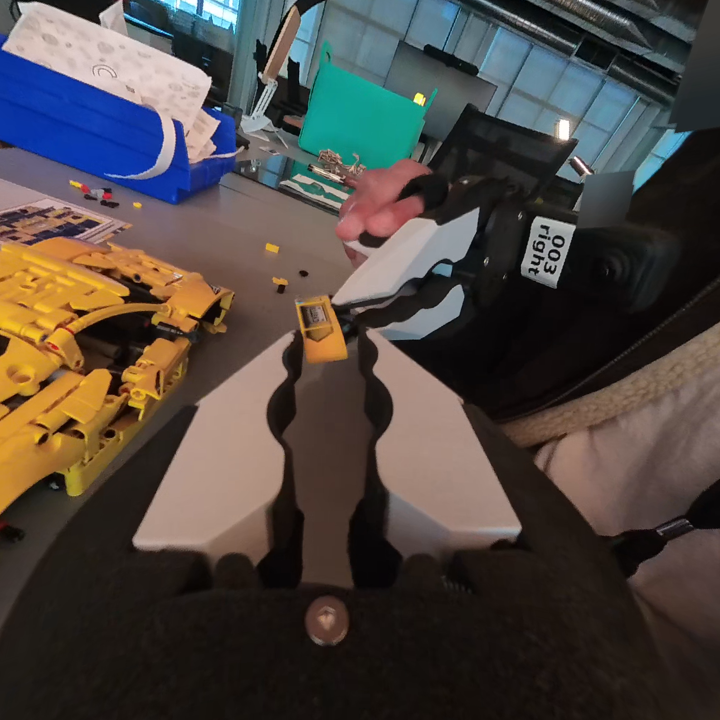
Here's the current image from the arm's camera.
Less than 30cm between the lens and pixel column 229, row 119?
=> no
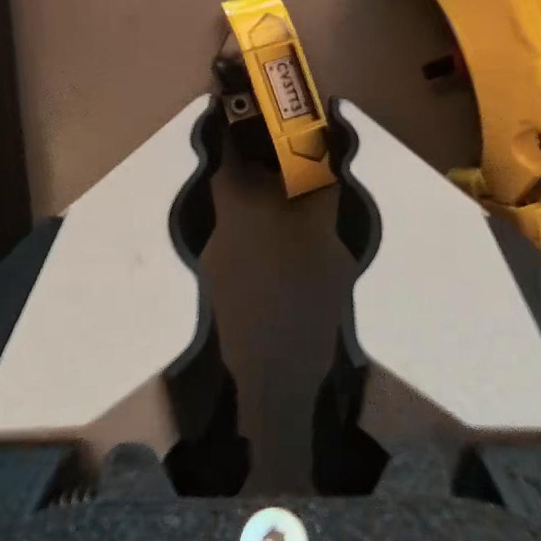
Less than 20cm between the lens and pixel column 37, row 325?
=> yes
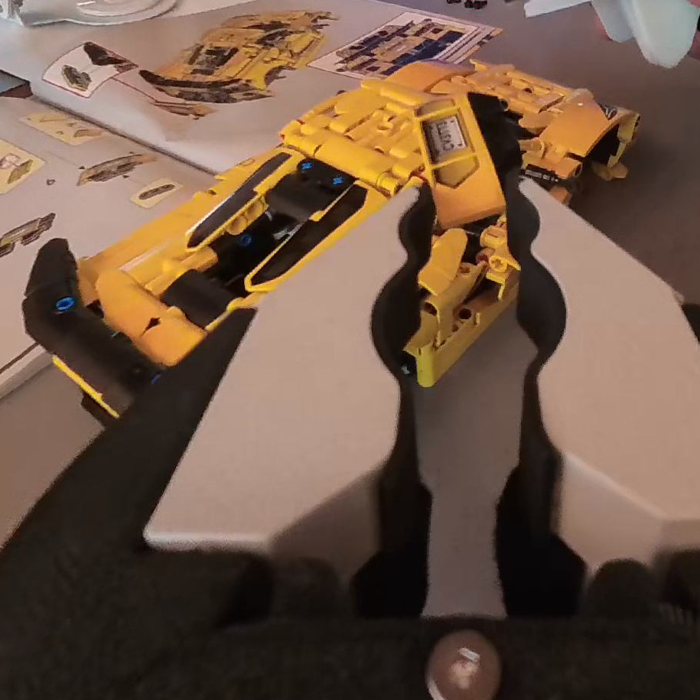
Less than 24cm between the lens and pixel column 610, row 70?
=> no
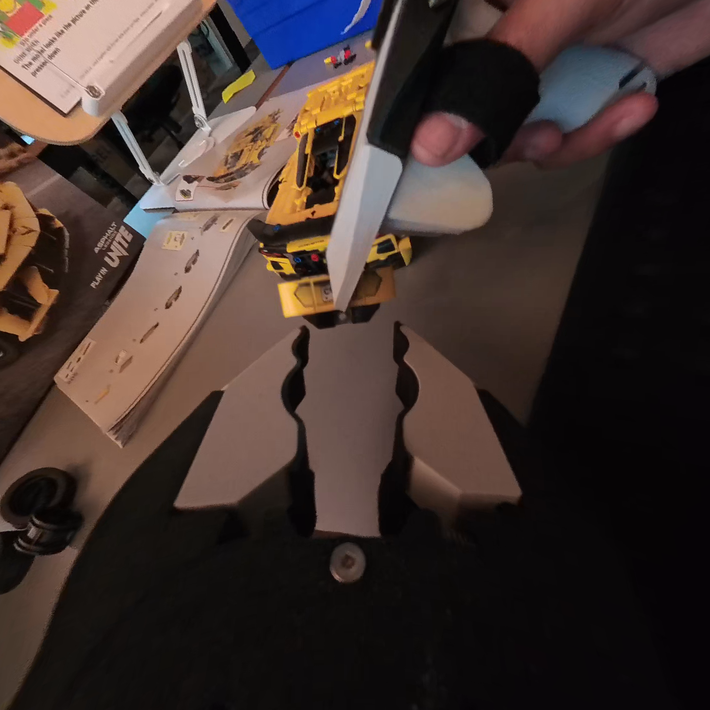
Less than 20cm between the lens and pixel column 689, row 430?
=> yes
